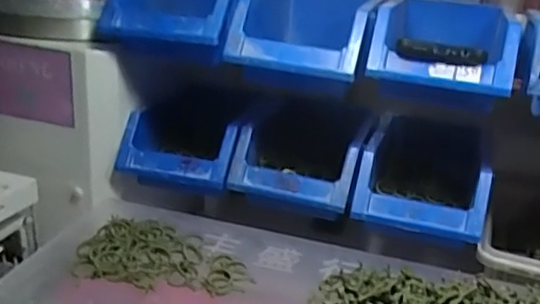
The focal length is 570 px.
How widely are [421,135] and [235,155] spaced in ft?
0.693

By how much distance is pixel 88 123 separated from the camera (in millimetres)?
588

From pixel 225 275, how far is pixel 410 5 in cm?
35.4

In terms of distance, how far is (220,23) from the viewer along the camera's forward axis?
526 mm

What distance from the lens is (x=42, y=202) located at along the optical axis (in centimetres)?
62.9

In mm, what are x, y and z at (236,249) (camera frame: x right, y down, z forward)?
(-29, 87, 508)

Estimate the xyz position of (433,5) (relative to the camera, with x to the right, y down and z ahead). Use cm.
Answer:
(17.6, -15.8, 60.8)

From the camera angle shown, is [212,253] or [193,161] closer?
[212,253]

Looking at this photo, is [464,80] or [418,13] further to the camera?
[418,13]

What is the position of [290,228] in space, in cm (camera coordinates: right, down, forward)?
(2.9, 10.8, 79.6)

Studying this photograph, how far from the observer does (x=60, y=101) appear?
0.592 metres

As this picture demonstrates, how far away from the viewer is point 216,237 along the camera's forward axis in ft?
1.713

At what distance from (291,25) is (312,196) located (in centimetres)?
22.3

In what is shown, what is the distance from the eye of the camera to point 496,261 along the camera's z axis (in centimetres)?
49.2

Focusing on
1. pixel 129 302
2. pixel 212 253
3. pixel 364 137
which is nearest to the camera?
pixel 129 302

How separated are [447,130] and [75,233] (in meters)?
0.397

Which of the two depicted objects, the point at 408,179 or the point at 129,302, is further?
the point at 408,179

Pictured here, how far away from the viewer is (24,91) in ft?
1.946

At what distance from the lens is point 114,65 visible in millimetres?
581

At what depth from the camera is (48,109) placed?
589 millimetres

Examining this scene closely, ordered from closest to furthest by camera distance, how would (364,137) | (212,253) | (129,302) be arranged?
(129,302) < (212,253) < (364,137)

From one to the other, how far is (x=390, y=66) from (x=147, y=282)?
26.5 cm

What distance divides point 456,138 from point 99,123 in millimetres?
378
